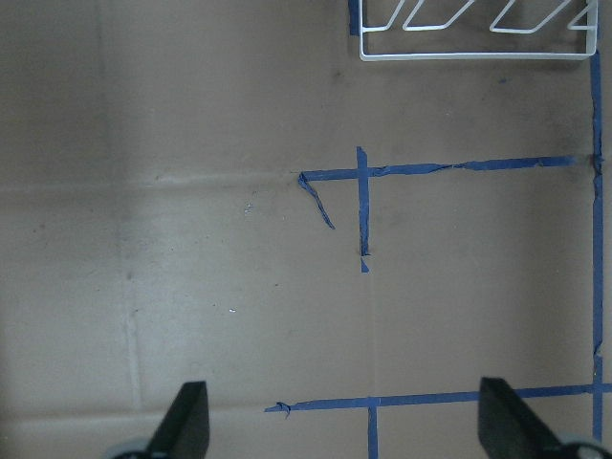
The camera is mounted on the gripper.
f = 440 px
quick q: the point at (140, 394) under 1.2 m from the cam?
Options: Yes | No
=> Yes
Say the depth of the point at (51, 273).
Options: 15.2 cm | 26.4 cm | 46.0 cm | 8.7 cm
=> 46.0 cm
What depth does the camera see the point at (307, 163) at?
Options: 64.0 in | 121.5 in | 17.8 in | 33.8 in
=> 17.8 in
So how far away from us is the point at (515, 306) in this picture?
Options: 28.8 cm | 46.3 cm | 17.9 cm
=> 46.3 cm
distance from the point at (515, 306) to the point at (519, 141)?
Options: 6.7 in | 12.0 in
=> 6.7 in
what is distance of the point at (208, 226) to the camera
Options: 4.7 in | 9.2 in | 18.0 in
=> 18.0 in
